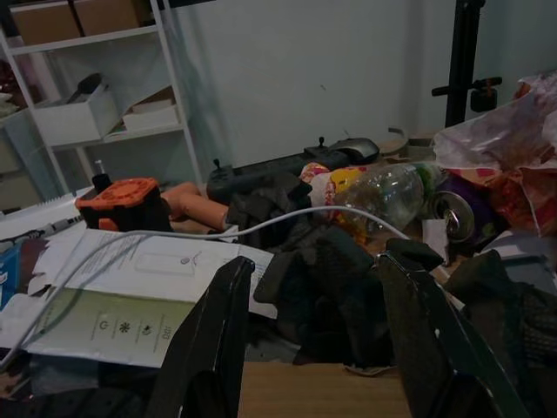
Depth comparison between point (429, 286) and point (526, 132): which is farther? point (526, 132)
At which pixel can you see the can, and how far away, in m? (Use "can't see it" if it's out of view.) (452, 217), 0.356 meters
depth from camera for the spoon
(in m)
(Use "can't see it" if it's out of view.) can't see it
